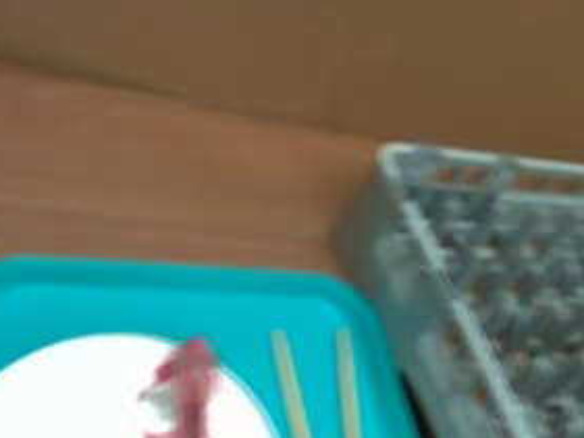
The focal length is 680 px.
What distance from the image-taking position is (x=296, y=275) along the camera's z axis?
1.804 ft

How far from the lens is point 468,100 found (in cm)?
73.6

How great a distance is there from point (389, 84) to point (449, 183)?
0.141m

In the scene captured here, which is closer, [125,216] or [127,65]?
[125,216]

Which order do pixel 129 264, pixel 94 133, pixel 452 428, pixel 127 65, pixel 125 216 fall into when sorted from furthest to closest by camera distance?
1. pixel 127 65
2. pixel 94 133
3. pixel 125 216
4. pixel 129 264
5. pixel 452 428

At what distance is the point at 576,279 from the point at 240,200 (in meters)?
0.355

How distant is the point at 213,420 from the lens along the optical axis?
1.448 ft

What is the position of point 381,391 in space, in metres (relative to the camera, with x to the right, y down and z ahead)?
(0.069, 0.133, 0.509)

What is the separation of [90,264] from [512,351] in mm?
354

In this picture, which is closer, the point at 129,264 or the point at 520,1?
the point at 129,264

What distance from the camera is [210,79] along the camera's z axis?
67.0 cm

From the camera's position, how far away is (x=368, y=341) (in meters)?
0.534

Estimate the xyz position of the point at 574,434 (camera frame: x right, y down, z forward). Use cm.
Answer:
(23.9, 18.3, 53.3)

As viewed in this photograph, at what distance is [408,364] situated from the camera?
0.507 meters

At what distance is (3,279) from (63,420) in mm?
109

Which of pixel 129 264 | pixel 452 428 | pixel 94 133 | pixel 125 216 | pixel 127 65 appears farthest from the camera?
pixel 127 65

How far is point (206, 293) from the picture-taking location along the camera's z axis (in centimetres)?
52.4

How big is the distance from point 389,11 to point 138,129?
9.97 inches

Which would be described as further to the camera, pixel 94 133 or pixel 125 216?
pixel 94 133

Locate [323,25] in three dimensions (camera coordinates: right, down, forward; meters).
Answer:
(0.031, -0.177, 0.642)

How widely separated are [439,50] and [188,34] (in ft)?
0.799

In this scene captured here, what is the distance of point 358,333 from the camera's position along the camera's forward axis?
21.36 inches

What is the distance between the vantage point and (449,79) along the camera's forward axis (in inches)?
27.94
